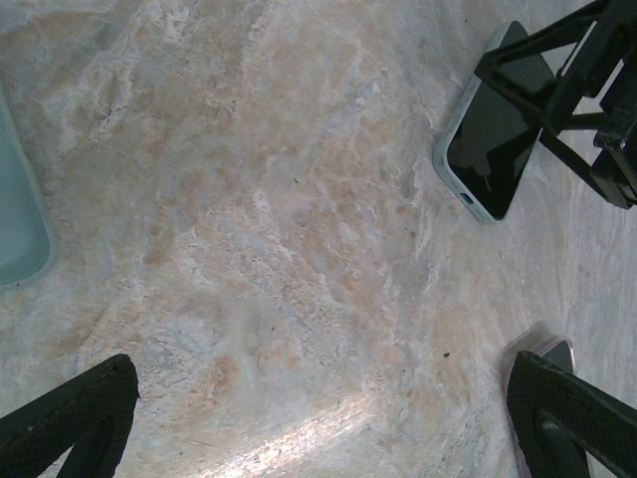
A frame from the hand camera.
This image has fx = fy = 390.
3D dist the spot at (328, 201) to the spot at (566, 421): 149 millimeters
distance from camera to the spot at (322, 308): 201 millimeters
the spot at (271, 249) z-depth: 187 millimeters
the spot at (297, 152) distance to camera: 197 millimeters
estimated 3D distance, the spot at (322, 308) to the spot at (318, 390): 42 millimeters
